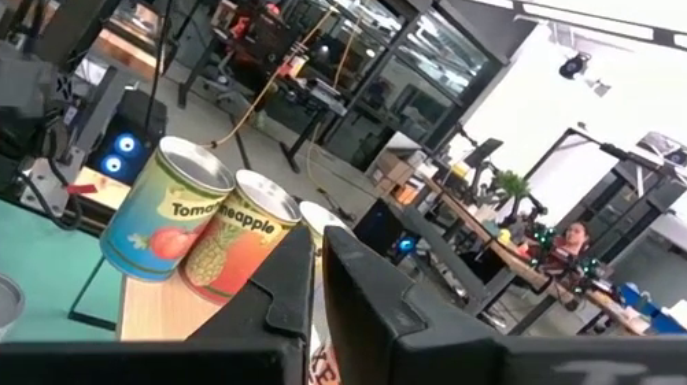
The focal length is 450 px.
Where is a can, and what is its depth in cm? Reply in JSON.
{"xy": [184, 184], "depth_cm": 32.1}
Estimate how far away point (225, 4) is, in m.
3.947
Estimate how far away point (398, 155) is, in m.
4.960
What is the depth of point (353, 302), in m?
0.076
